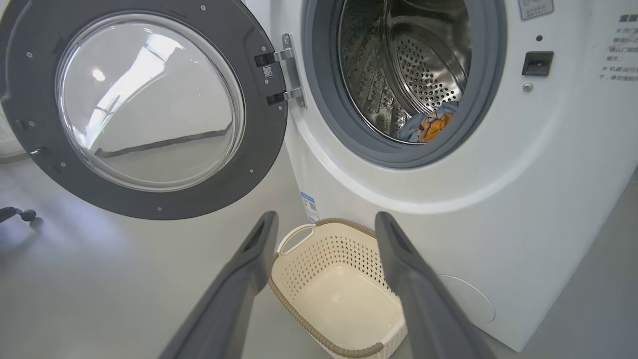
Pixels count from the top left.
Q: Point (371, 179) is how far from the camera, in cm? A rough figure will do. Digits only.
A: 47
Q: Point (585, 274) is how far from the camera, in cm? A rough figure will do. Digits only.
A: 25
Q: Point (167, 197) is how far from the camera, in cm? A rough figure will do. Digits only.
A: 48
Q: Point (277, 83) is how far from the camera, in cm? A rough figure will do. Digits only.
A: 48
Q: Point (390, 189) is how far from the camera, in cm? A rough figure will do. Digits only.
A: 45
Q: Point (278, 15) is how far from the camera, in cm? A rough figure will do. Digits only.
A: 42
